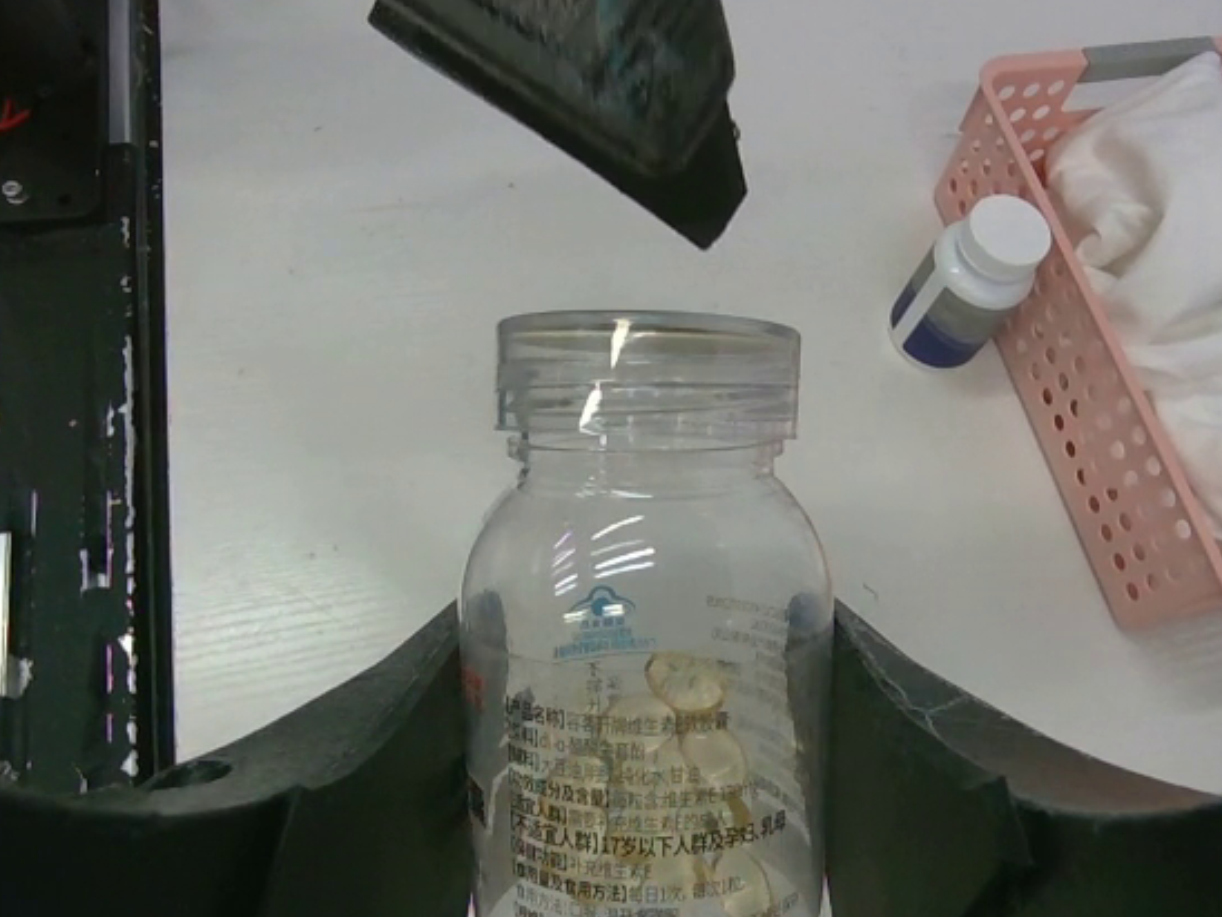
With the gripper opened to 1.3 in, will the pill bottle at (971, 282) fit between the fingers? no
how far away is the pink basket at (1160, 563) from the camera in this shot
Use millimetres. The pink basket at (1160, 563) sits about 377 mm away.
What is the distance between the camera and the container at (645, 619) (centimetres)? Looks like 10.0 cm.
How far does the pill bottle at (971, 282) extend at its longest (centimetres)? 9.0 cm.
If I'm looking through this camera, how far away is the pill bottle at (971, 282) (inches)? Looks like 15.6 in.
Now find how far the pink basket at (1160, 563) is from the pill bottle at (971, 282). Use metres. About 0.150 m, straight-line.
